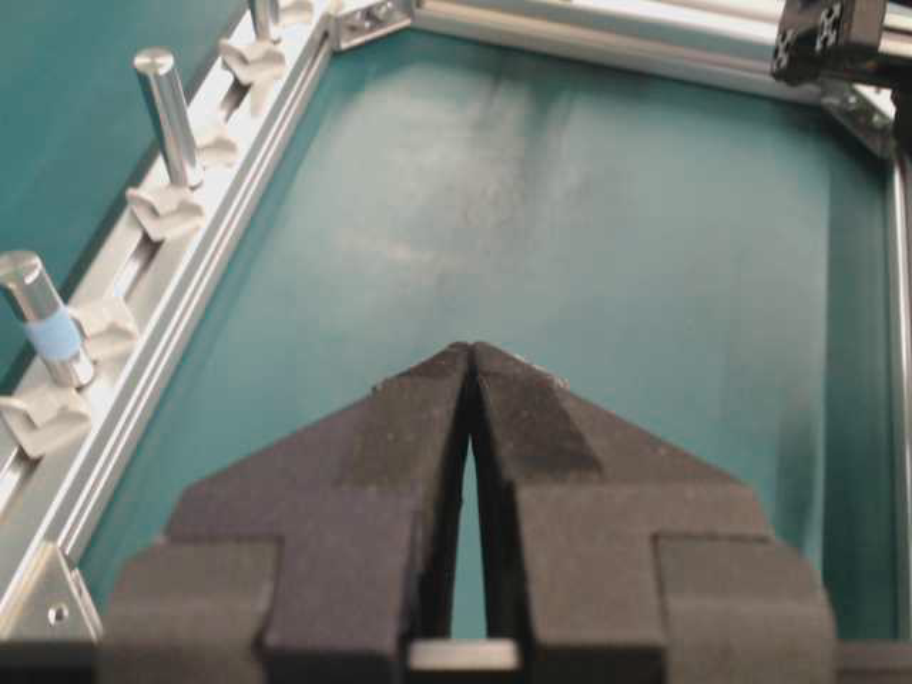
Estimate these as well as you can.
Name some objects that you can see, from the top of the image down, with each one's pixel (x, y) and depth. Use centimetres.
beige plastic clip: [258, 66], 33.9 cm
silver metal cylinder: [157, 71], 26.8 cm
beige plastic clip: [109, 327], 27.2 cm
silver metal cylinder: [50, 328], 24.1 cm
beige plastic clip: [43, 419], 25.3 cm
aluminum profile frame: [60, 499], 25.0 cm
metal corner bracket: [54, 604], 23.9 cm

